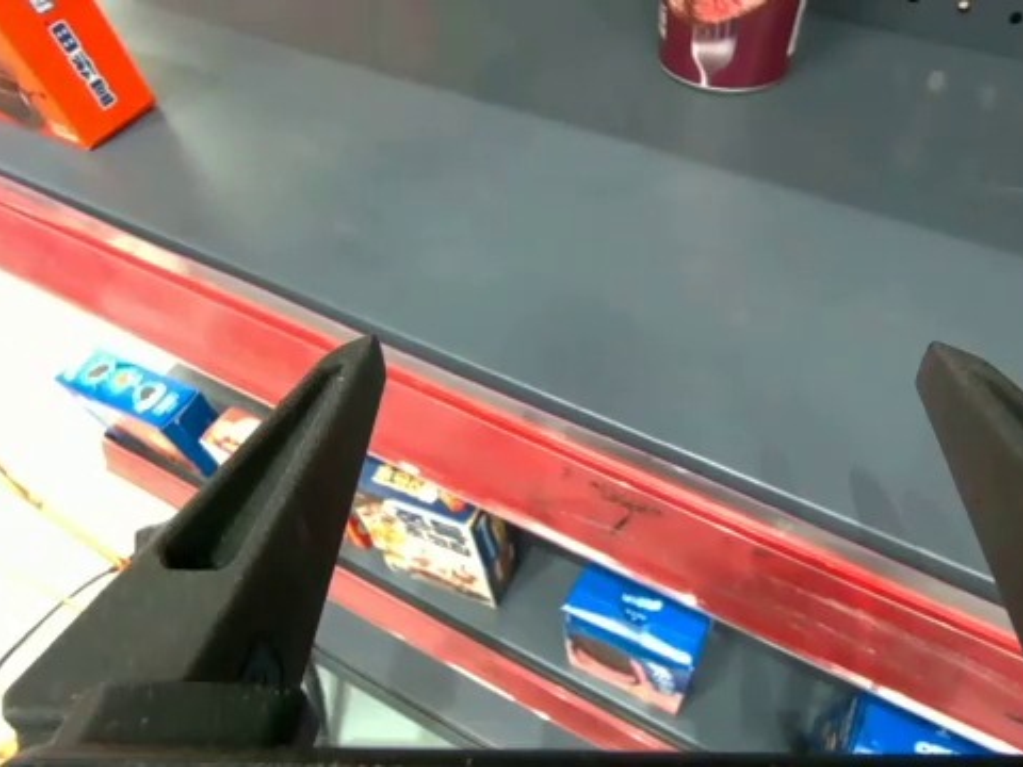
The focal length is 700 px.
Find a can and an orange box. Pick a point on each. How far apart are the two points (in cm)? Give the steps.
Can: pixel (729, 39), depth: about 33.6 cm
Orange box: pixel (28, 62), depth: about 28.3 cm
Difference across the image: about 29.8 cm
Depth difference = 33.6 - 28.3 = 5.3 cm
Distance = sqrt(difference across the image^2 + depth difference^2) = sqrt(29.8^2 + 5.3^2) = 30.3 cm
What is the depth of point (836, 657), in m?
0.218
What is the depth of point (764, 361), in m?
0.262
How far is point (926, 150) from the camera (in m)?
0.337
